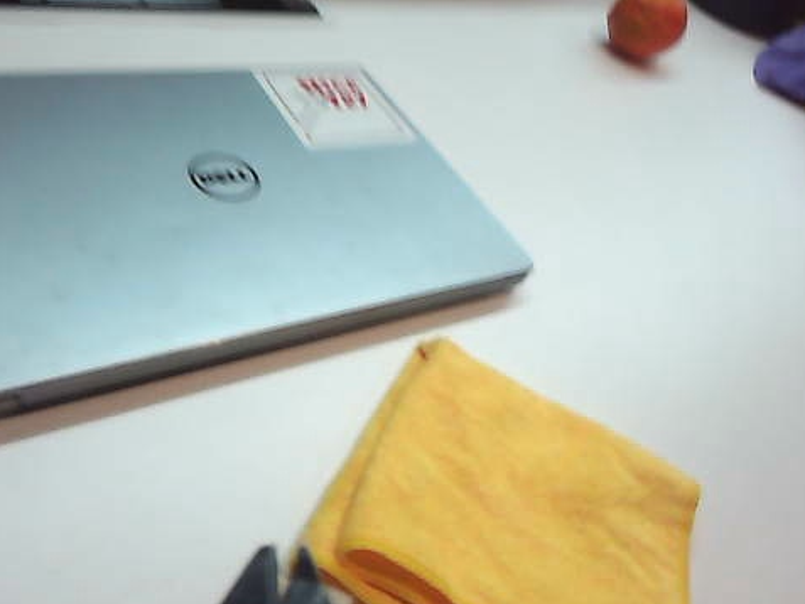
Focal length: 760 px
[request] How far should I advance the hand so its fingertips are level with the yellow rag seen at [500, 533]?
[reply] around 6.6 in
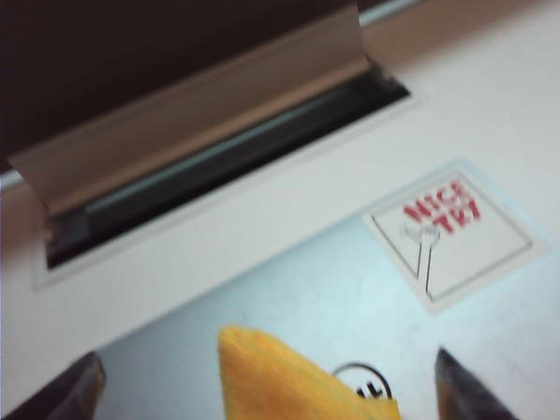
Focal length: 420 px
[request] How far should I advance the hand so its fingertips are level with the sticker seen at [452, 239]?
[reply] around 6.9 in
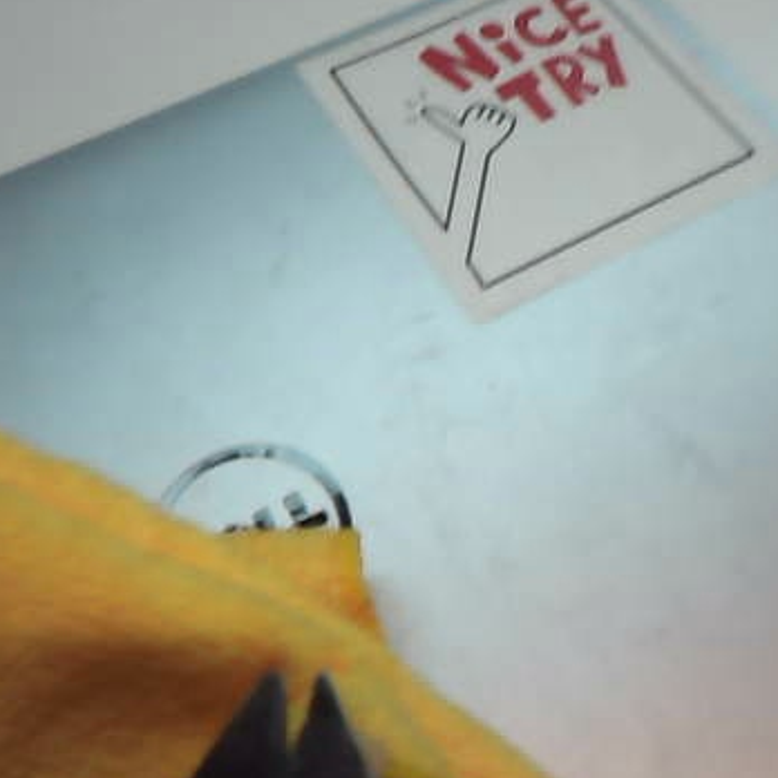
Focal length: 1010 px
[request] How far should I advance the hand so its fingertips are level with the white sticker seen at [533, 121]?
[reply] around 6.9 in
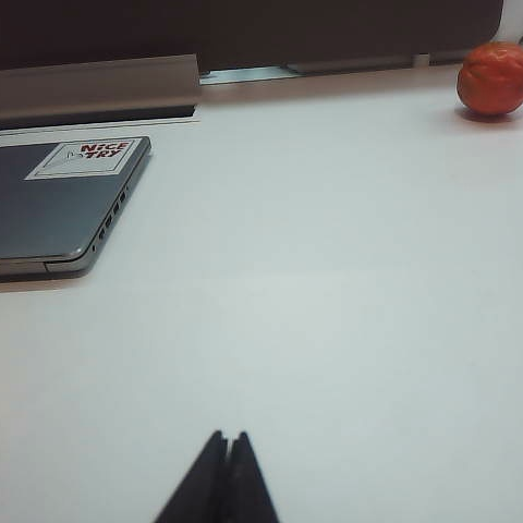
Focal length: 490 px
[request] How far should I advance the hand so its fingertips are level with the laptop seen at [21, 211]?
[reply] around 12.0 in
